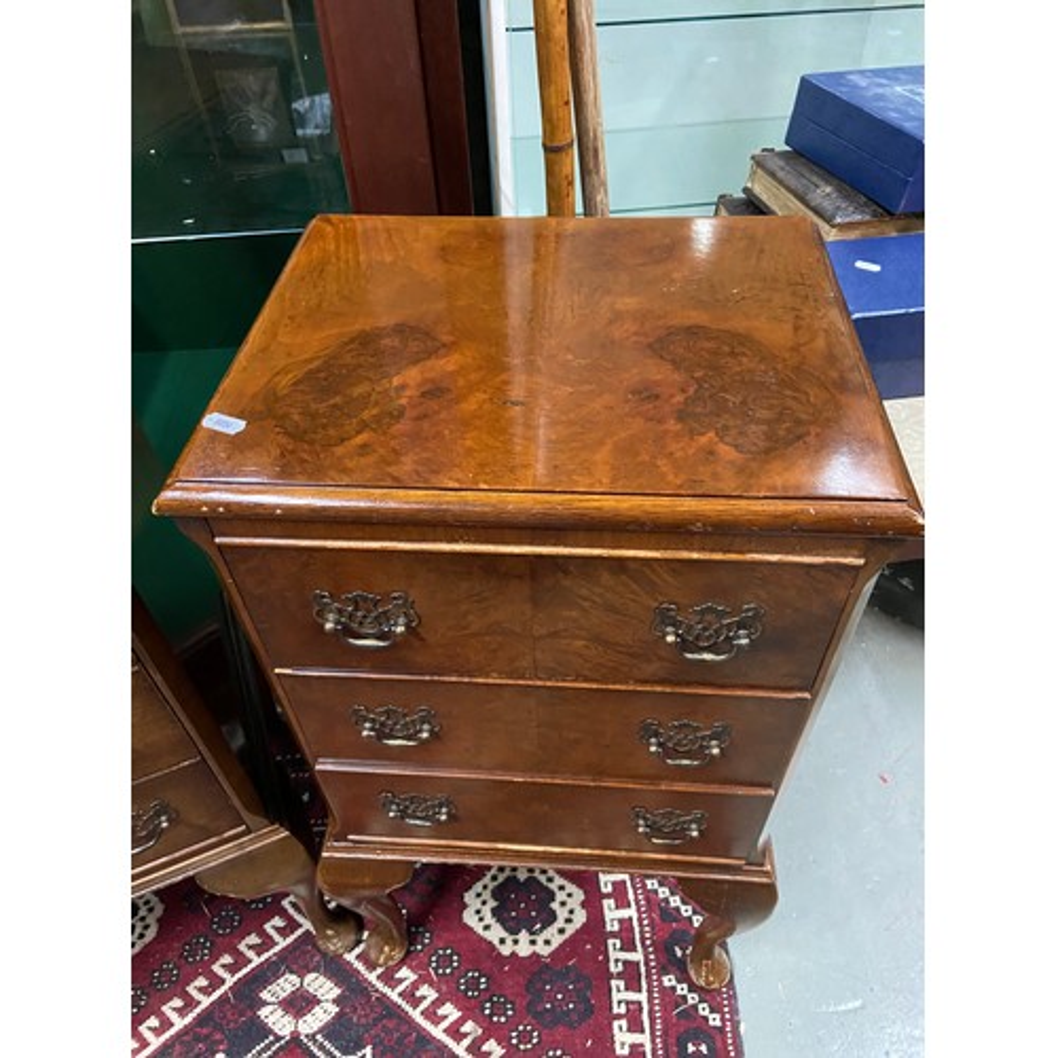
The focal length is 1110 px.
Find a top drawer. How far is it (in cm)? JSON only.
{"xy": [546, 616], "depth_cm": 78.6}
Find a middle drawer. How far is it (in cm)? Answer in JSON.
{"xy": [542, 731], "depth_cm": 87.7}
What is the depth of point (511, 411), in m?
0.774
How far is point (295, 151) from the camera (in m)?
1.253
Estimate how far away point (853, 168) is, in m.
1.267
